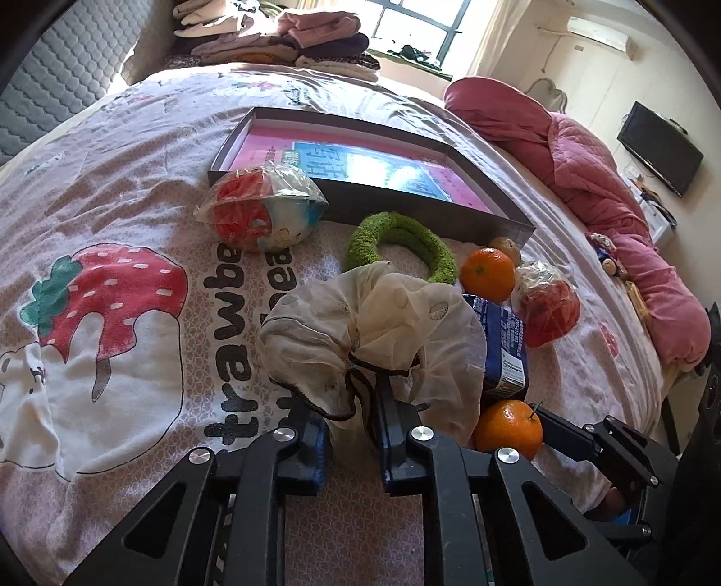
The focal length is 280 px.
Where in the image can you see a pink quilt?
(586, 171)

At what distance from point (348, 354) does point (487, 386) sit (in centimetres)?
7.5

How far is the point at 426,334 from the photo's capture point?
99mm

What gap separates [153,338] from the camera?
0.10 meters

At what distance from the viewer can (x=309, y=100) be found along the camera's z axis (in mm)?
425

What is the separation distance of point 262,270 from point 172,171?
0.16 metres

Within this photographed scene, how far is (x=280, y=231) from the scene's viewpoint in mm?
137

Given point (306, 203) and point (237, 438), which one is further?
point (306, 203)

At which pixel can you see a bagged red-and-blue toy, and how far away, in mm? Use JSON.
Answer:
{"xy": [262, 212], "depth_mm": 126}

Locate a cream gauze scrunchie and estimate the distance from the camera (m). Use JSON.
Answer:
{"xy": [374, 316], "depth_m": 0.098}

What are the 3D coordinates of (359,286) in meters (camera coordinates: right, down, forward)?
(0.001, -0.009, 0.103)

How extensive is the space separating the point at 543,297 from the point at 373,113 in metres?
0.51

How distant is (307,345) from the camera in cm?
9.6

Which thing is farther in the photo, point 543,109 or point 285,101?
point 543,109

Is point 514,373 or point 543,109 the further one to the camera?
point 543,109

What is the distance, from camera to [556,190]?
2.025 ft

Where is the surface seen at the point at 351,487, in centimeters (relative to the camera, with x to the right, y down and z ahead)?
(-0.2, 7.1, 9.5)

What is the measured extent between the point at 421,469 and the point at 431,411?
36 mm

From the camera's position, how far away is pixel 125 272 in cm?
11.2

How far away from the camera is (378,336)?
0.10m
